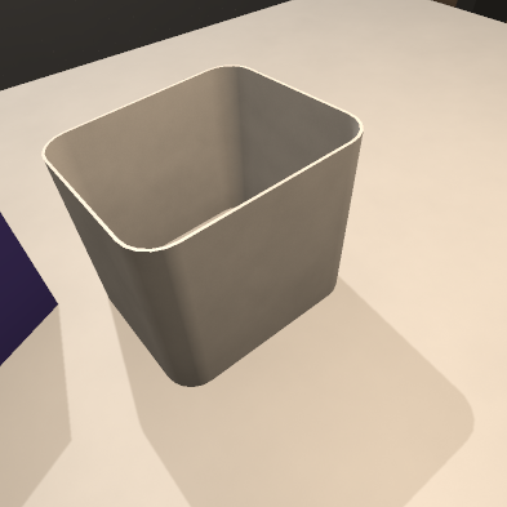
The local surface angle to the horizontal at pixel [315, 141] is 90°.
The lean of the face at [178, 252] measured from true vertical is 1°.
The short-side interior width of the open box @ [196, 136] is 11.5 centimeters.
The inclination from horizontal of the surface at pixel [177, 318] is 90°.
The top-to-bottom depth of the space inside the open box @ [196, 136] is 11.5 centimeters.
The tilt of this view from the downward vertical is 44°.
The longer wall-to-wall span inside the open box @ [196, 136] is 13.4 centimeters.
